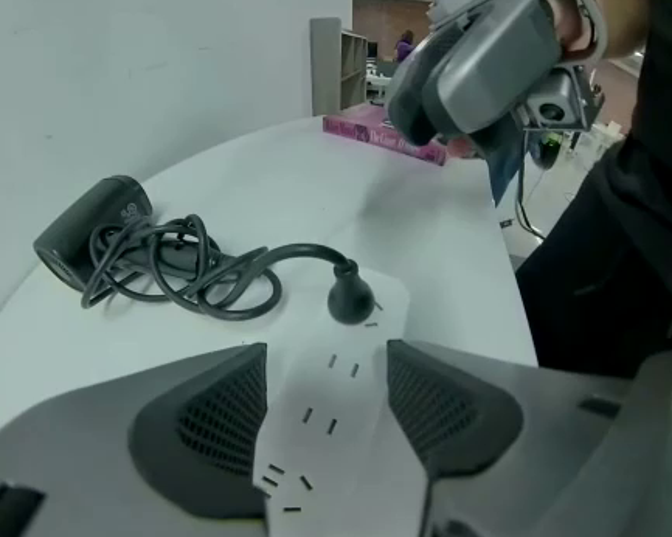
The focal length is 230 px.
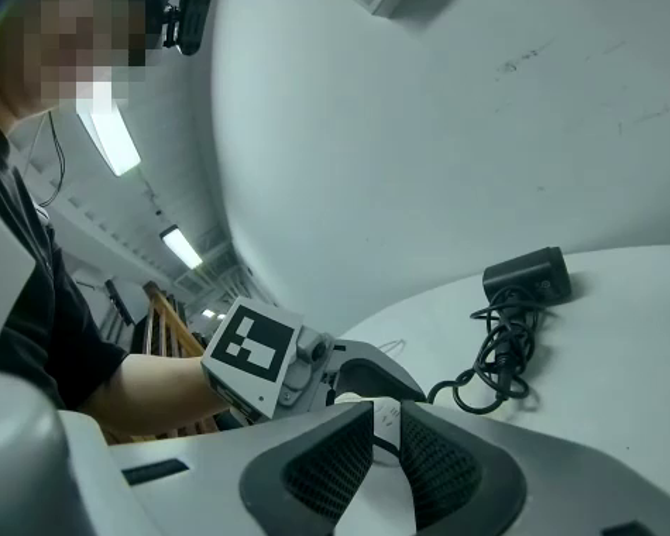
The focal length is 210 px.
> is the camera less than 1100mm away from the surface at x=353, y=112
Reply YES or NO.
YES
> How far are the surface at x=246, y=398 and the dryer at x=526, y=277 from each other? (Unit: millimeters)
331mm
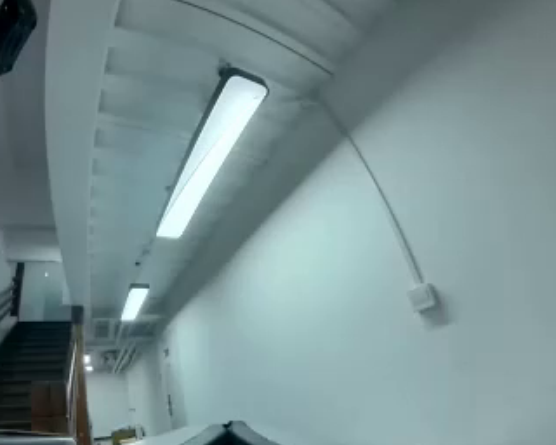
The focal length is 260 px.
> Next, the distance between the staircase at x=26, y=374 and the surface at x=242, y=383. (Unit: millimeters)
2988mm
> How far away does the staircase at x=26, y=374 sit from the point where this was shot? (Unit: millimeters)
1987mm
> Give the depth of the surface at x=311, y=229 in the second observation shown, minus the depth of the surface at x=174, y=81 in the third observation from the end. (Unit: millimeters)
689mm
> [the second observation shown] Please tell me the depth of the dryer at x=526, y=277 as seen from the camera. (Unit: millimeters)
207mm
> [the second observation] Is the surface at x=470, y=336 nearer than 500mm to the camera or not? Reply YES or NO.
YES
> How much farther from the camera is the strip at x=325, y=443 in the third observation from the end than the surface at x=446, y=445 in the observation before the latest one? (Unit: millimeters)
54mm
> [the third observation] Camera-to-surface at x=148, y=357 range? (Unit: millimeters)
3857mm
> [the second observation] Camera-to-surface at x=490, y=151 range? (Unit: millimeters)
287mm
